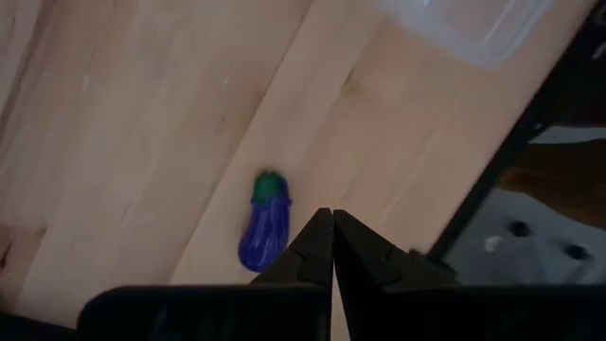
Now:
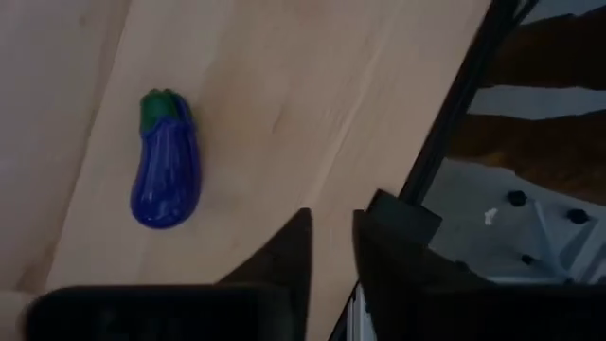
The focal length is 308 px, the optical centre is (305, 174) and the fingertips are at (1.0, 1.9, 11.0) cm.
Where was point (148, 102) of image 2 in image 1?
[259, 181]
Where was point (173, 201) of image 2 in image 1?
[271, 252]
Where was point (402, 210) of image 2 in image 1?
[428, 265]
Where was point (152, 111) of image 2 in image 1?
[263, 188]
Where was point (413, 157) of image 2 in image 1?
[446, 219]
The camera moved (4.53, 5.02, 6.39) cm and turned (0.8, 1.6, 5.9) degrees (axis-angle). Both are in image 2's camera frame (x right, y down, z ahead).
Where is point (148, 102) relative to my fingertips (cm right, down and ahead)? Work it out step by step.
Match in image 1: (259, 181)
Lens distortion: small
Corrected for the turn = (259, 181) rotated by (-0.8, -1.6, -5.9) degrees = (251, 190)
Disparity in x = 251 - 148 = 103 px
Pixels from centre = 251 - 305 = -54 px
Depth = (focal length * move right - pixels from centre * move ahead) / disparity = (308 * 4.53 - (-54) * 6.39) / 103 = (1395.24 - (-345.06)) / 103 = 1740.3 / 103 = 16.9 cm
Right of the camera = (x - centre x) * depth / focal length = (148 - 305) * 16.9 / 308 = -8.6 cm
Down from the camera = (y - centre y) * depth / focal length = (102 - 174) * 16.9 / 308 = -4.0 cm
From the fingertips = (right, down, depth) - fingertips = (-8.6, -4.0, 16.9) - (1.0, 1.9, 11.0) = (-9.6, -5.9, 5.9) cm
Would closing now pinch that exact spot? no
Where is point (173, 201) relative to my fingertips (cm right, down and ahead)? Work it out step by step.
Match in image 1: (271, 252)
Lens distortion: small
Corrected for the turn = (271, 252) rotated by (-0.8, -1.6, -5.9) degrees = (271, 260)
Disparity in x = 271 - 173 = 98 px
Pixels from centre = 271 - 305 = -34 px
Depth = (focal length * move right - pixels from centre * move ahead) / disparity = (308 * 4.53 - (-34) * 6.39) / 98 = (1395.24 - (-217.26)) / 98 = 1612.5 / 98 = 16.5 cm
Right of the camera = (x - centre x) * depth / focal length = (173 - 305) * 16.5 / 308 = -7.1 cm
Down from the camera = (y - centre y) * depth / focal length = (201 - 174) * 16.5 / 308 = 1.4 cm
From the fingertips = (right, down, depth) - fingertips = (-7.1, 1.4, 16.5) - (1.0, 1.9, 11.0) = (-8.1, -0.5, 5.5) cm
Would closing now pinch that exact spot? no
